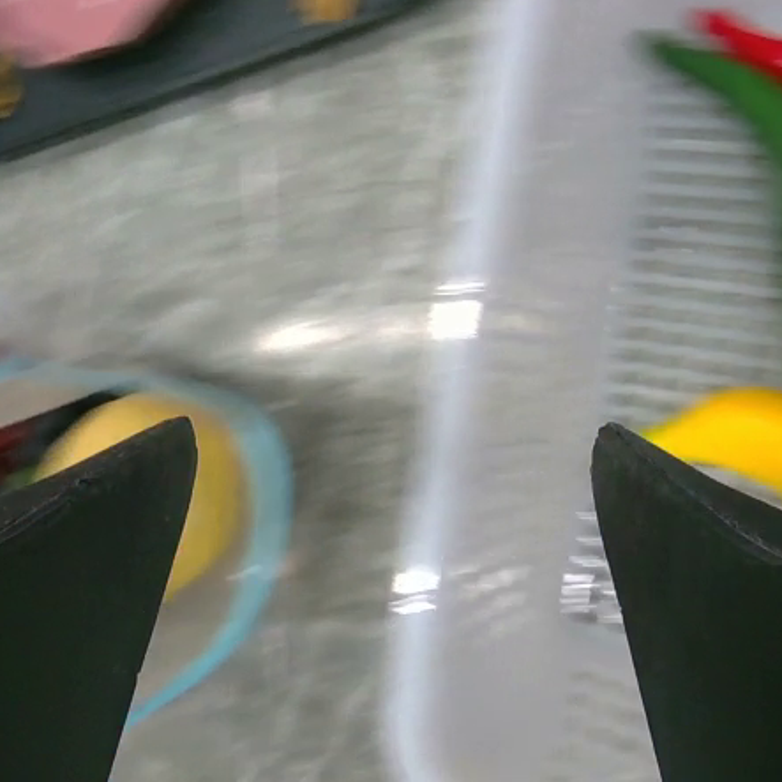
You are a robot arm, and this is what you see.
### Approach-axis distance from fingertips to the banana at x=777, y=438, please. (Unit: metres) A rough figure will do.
Approximately 0.05 metres

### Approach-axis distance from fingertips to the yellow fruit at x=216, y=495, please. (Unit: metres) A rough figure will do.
Approximately 0.05 metres

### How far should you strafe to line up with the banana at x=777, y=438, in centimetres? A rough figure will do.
Right 14 centimetres

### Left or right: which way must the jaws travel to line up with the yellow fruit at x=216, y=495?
Left

